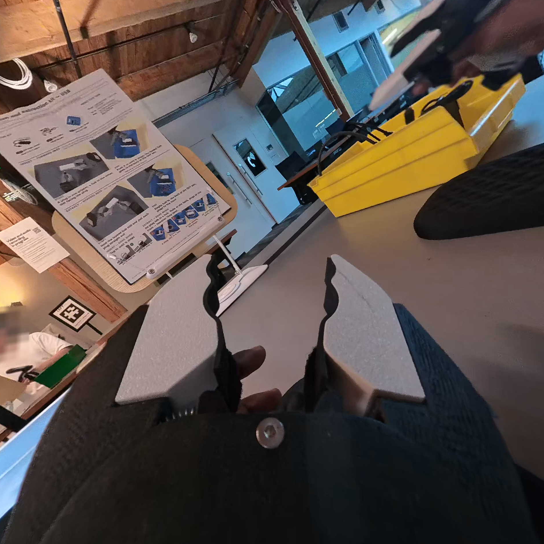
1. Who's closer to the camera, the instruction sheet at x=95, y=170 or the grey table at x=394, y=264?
The grey table
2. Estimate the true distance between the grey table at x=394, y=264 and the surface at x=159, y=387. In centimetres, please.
26.4 cm
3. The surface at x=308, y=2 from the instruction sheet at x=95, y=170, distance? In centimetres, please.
665.6 cm
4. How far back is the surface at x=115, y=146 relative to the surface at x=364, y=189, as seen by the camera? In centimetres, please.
8.8 cm
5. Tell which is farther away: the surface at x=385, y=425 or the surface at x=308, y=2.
The surface at x=308, y=2
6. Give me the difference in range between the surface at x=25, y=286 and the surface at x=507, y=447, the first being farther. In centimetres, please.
452.4 cm
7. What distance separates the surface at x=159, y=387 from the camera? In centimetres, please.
6.2 cm
